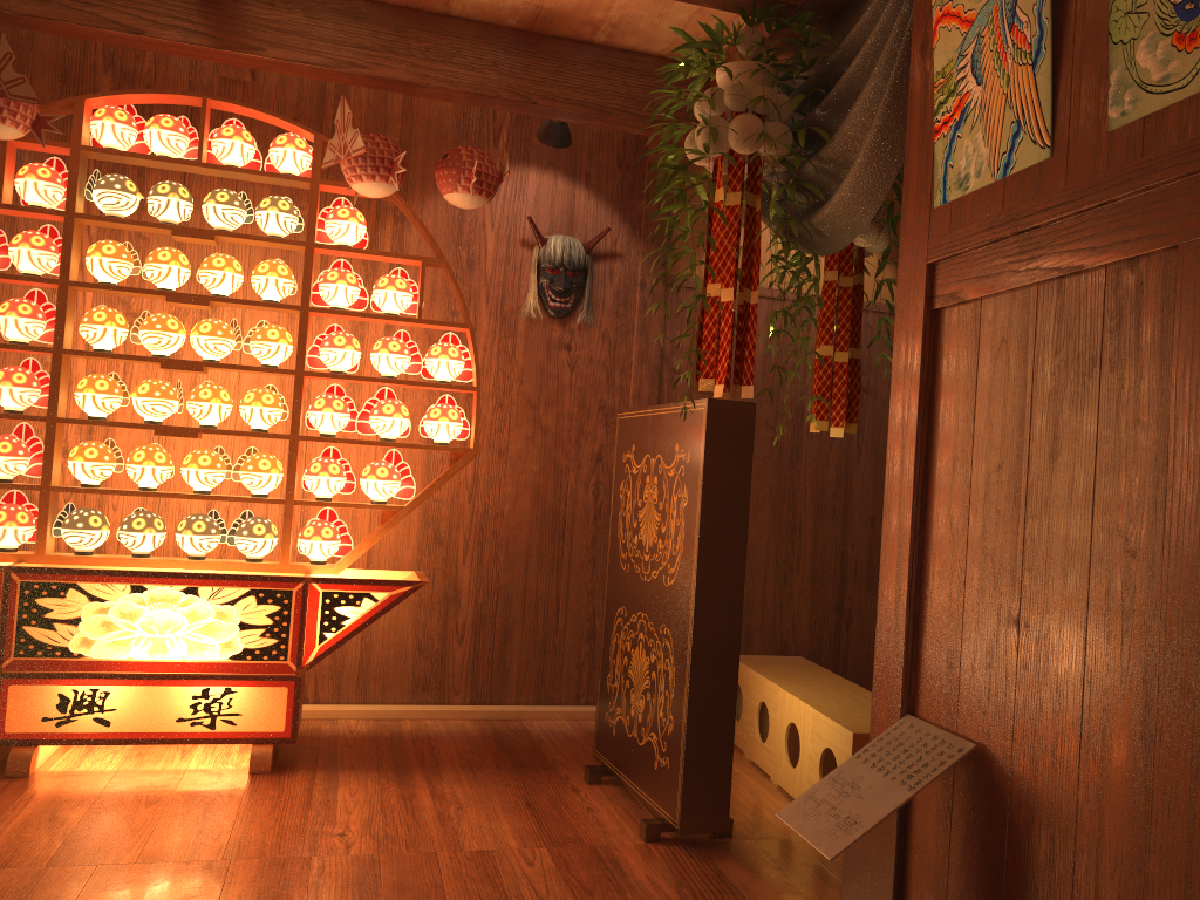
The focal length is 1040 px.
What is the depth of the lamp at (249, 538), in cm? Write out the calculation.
Edge pixels: (235, 519), (271, 550)
Real span ≈ 16.3 cm
Apparent span = sqrt((271 - 235)^2 + (550 - 519)^2) = 48 px
Depth = focal length * real span / apparent span = 1040 * 16.3 / 48 = 353.2 cm
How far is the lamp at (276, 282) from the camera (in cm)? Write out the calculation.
Edge pixels: (250, 280), (295, 280)
Real span ≈ 15.5 cm
Apparent span = 295 - 250 = 45 px
Depth = focal length * real span / apparent span = 1040 * 15.5 / 45 = 358.2 cm
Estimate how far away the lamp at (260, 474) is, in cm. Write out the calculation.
Edge pixels: (238, 457), (277, 487)
Real span ≈ 16.8 cm
Apparent span = sqrt((277 - 238)^2 + (487 - 457)^2) = 49 px
Depth = focal length * real span / apparent span = 1040 * 16.8 / 49 = 356.6 cm
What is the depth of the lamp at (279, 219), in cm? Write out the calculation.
Edge pixels: (254, 217), (302, 217)
Real span ≈ 16.4 cm
Apparent span = 302 - 254 = 48 px
Depth = focal length * real span / apparent span = 1040 * 16.4 / 48 = 355.3 cm
